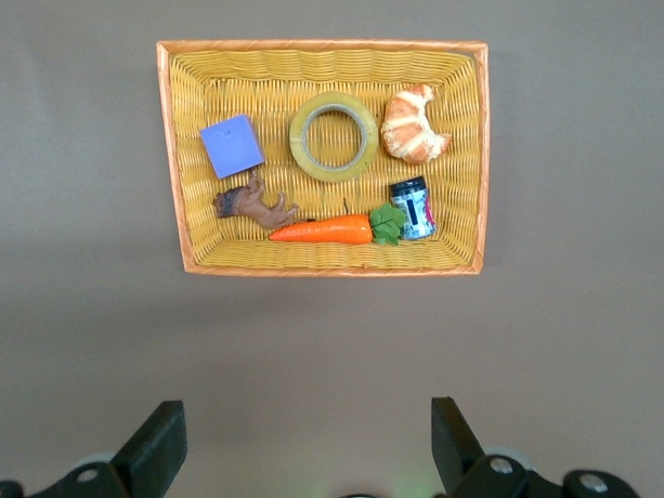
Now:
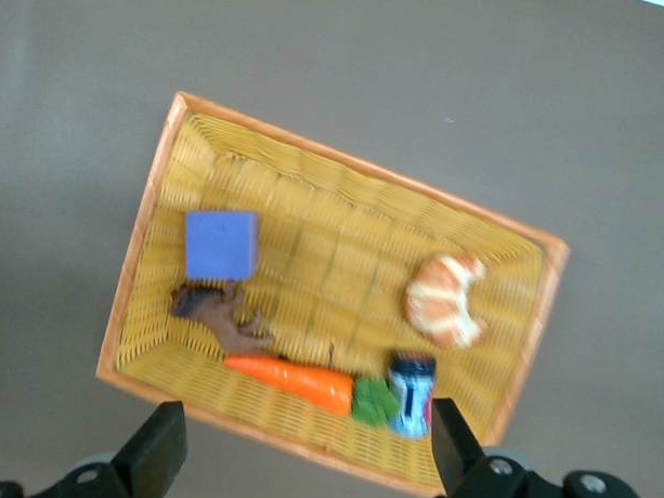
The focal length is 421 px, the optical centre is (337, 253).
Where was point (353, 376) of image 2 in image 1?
[368, 214]
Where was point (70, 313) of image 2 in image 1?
[149, 246]
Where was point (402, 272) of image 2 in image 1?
[374, 121]
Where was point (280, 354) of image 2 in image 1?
[307, 218]
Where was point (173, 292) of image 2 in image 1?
[213, 201]
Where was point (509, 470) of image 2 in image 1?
on the gripper
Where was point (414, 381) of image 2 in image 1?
[411, 196]
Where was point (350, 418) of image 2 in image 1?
[375, 244]
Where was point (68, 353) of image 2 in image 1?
[160, 276]
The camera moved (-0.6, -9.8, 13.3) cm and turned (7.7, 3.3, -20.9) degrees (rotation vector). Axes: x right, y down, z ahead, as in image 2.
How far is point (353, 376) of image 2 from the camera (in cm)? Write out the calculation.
Match in image 1: (368, 214)
Lens distortion: small
Without the rotation = (368, 214) rotated by (-7.7, -3.3, 20.9) degrees = (346, 279)
Parallax in y = 279 - 376 = -97 px
Pixels from centre = 279 - 253 = 26 px
Depth = (focal length * move down - pixels from centre * move ahead) / parallax = (421 * (-9.8) - 26 * 13.3) / (-97) = (-4125.8 - 345.8) / (-97) = -4471.6 / (-97) = 46.1 cm
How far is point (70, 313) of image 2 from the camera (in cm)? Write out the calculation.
Match in image 1: (149, 246)
Lens distortion: small
Without the rotation = (149, 246) rotated by (-7.7, -3.3, 20.9) degrees = (126, 229)
Parallax in y = 229 - 313 = -84 px
Pixels from centre = 229 - 253 = -24 px
Depth = (focal length * move down - pixels from centre * move ahead) / parallax = (421 * (-9.8) - (-24) * 13.3) / (-84) = (-4125.8 - (-319.2)) / (-84) = -3806.6 / (-84) = 45.3 cm
